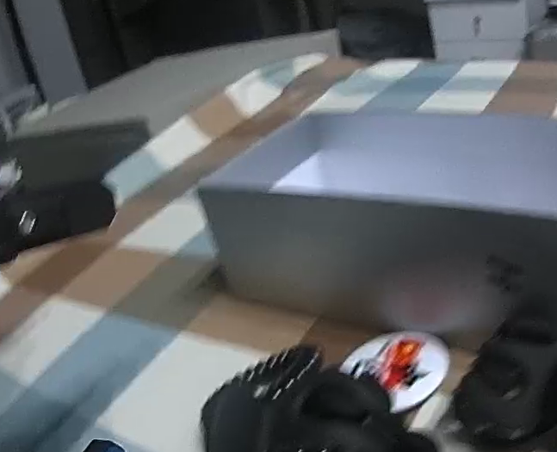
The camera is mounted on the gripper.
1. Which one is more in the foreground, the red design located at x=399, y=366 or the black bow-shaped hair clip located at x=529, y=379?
black bow-shaped hair clip
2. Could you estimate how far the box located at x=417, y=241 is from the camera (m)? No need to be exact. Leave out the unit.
0.19
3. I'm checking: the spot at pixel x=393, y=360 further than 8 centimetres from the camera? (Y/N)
Y
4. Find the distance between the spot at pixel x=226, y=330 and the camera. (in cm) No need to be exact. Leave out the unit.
25
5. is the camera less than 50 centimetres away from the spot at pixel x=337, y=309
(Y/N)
Y
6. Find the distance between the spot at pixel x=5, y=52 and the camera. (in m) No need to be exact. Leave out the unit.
3.04
